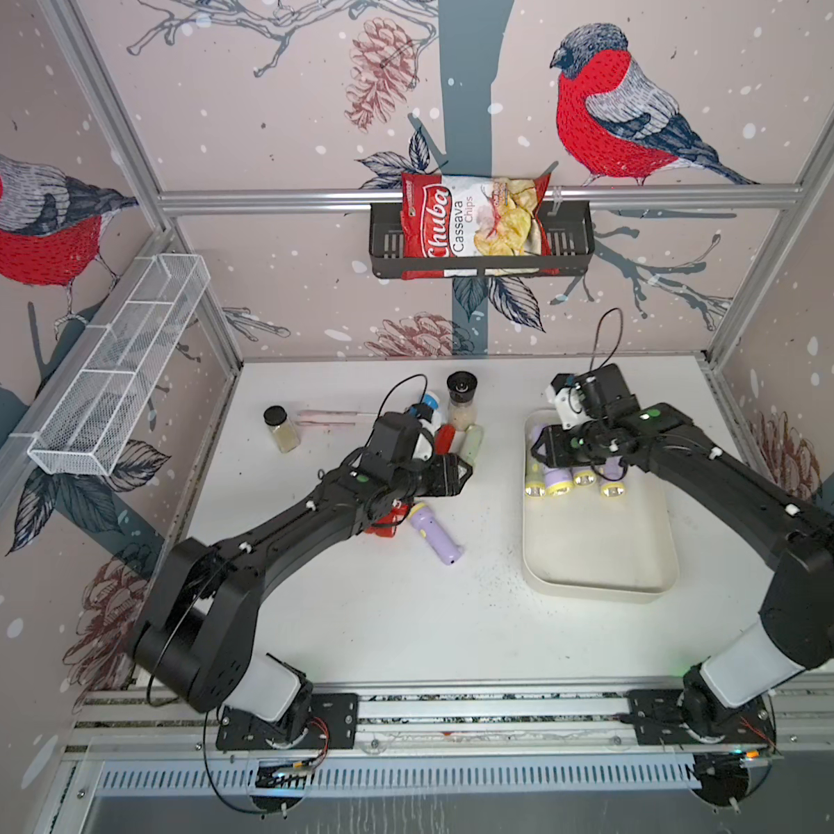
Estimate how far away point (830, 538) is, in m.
0.473
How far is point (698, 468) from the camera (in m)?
0.550
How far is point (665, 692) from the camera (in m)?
0.764
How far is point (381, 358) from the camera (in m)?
1.265
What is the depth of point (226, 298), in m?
1.144
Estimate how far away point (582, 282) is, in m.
1.134
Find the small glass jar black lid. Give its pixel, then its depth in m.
(286, 435), 1.025 m
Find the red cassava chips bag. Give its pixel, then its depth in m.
(443, 216), 0.886 m
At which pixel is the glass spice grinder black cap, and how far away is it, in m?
(462, 385), 1.024 m
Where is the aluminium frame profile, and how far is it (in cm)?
(167, 194), 94.1 cm
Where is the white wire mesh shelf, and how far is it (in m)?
(85, 429), 0.712 m
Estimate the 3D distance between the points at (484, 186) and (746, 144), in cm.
47.8
